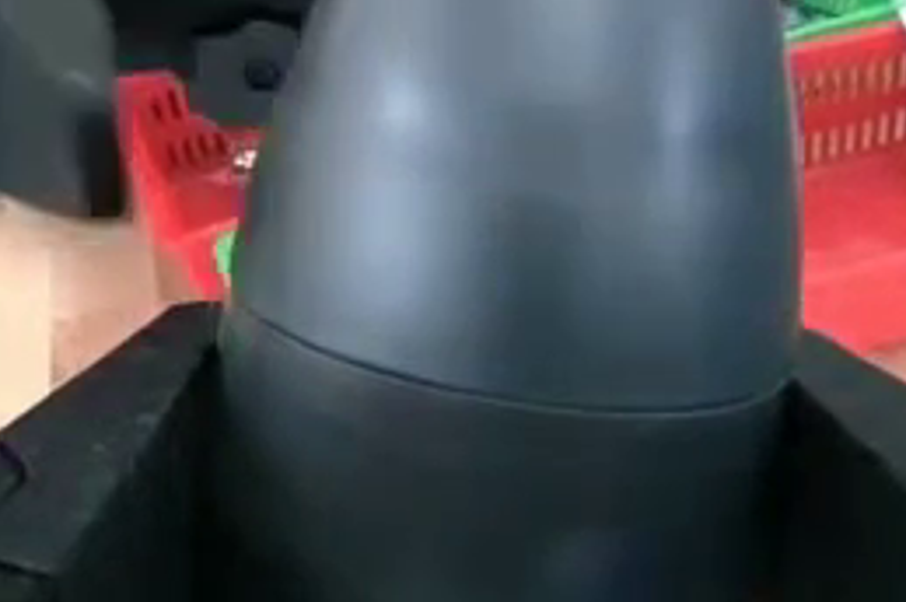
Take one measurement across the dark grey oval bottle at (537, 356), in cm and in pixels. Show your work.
Physical span ≈ 4.1 cm
Edges: (223, 328), (787, 379)
Span in the image = √((787 - 223)² + (379 - 328)²) = 566 px
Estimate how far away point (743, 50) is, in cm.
7.6
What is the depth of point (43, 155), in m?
0.101
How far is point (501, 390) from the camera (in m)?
0.071
